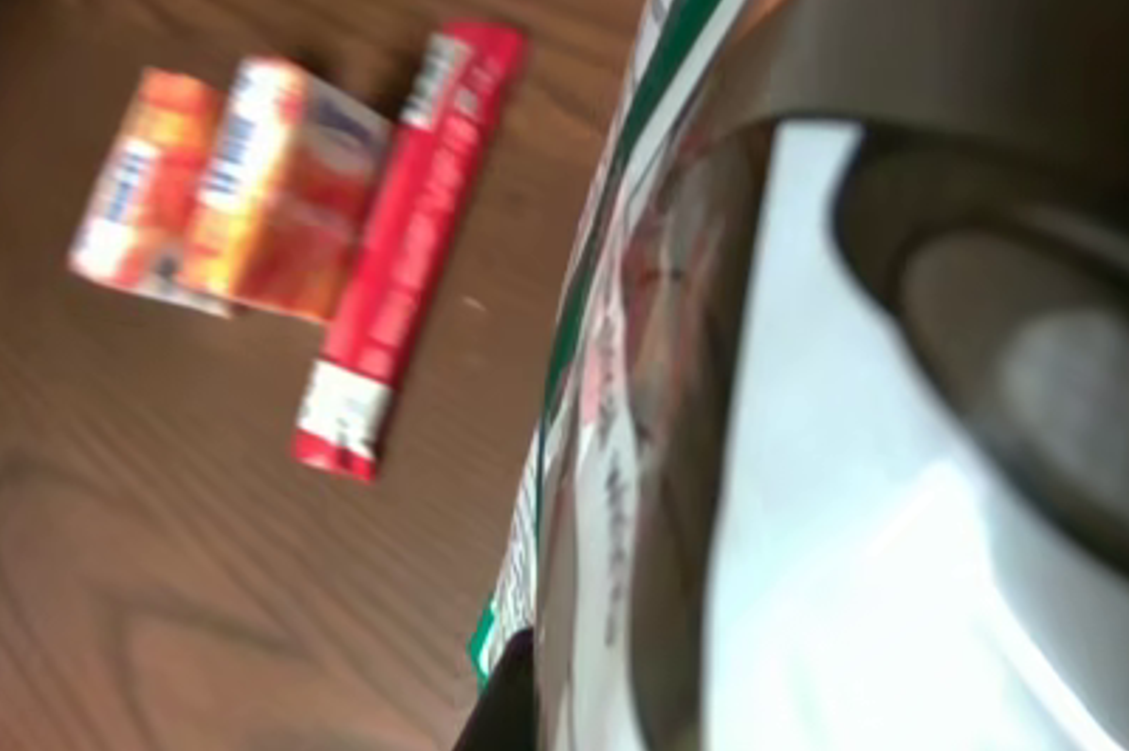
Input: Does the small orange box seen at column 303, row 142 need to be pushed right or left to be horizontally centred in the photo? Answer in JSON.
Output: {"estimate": "right"}
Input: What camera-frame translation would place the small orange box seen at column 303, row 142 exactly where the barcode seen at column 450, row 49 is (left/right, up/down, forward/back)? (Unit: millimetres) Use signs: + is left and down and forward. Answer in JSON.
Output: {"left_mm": -41, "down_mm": -37, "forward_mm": 25}
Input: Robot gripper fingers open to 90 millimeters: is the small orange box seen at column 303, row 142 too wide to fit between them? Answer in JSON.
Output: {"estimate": false}
